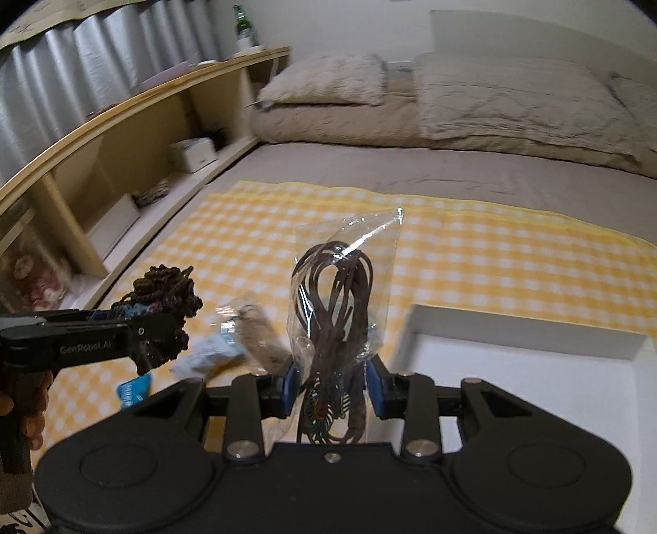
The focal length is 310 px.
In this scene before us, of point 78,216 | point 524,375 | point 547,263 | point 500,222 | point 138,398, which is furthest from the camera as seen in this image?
point 78,216

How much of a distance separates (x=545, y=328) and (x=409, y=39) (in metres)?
1.095

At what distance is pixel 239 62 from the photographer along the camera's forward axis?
733mm

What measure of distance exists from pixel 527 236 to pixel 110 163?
987 mm

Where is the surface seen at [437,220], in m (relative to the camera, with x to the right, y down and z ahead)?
(0.177, -0.113, 0.510)

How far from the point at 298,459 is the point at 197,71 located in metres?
0.881

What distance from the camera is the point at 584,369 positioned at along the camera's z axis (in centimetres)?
26.3

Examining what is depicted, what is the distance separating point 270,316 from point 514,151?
0.742 m

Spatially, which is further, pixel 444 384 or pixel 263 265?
pixel 263 265

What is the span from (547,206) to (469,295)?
1.027 ft

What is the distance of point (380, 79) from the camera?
0.784 meters

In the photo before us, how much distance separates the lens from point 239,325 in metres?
0.384

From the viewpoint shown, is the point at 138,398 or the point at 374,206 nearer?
the point at 138,398

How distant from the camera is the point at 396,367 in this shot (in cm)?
29.4

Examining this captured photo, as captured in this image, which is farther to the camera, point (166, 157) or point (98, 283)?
point (166, 157)

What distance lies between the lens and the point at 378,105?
2.561ft

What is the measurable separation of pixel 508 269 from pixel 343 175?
43.7 centimetres

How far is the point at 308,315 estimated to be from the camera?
0.140m

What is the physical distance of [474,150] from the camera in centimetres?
70.5

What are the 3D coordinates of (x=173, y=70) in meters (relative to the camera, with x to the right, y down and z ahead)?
(-0.424, -0.558, 0.566)

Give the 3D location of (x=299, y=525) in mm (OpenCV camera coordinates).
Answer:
(-6, 38, 37)

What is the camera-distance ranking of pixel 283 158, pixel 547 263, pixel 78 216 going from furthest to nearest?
pixel 283 158
pixel 78 216
pixel 547 263

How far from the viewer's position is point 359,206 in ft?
1.888
